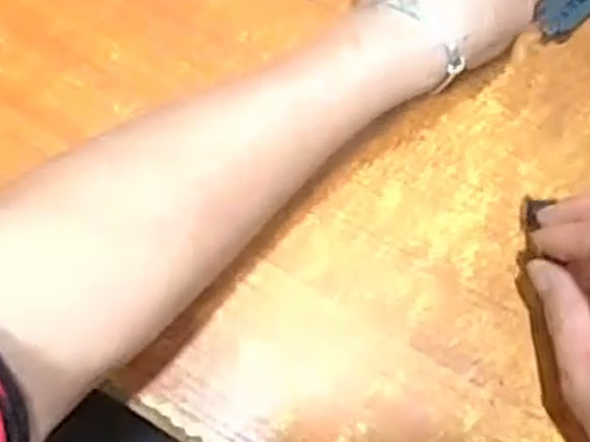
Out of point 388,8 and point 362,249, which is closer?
point 388,8

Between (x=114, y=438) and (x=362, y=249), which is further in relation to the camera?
(x=114, y=438)

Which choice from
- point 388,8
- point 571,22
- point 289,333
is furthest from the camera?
point 571,22

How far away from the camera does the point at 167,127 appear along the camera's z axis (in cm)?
29.9

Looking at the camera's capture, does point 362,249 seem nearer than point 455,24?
No

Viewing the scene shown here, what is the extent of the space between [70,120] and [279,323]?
0.150 meters

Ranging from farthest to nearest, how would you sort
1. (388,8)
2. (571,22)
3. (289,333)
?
(571,22), (289,333), (388,8)

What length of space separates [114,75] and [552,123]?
0.756 feet

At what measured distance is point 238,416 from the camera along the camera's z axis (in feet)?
1.238

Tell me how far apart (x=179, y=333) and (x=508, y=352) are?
153mm

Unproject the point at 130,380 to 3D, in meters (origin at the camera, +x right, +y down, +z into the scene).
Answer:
(-0.072, 0.071, 0.379)

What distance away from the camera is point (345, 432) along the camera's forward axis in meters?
0.377

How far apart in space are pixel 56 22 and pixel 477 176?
0.236 m

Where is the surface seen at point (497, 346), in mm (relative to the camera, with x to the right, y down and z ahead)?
(96, 59, 389)

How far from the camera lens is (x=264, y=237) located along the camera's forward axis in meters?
0.405

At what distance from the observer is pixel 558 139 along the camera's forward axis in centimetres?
42.5

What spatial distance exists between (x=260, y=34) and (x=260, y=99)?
139mm

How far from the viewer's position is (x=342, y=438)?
1.232 feet

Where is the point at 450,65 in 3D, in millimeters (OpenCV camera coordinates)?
(69, -68, 358)

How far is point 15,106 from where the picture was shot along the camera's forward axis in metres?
0.427

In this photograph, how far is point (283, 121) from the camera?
319 millimetres

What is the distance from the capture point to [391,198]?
414mm

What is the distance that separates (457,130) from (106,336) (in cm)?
22.1
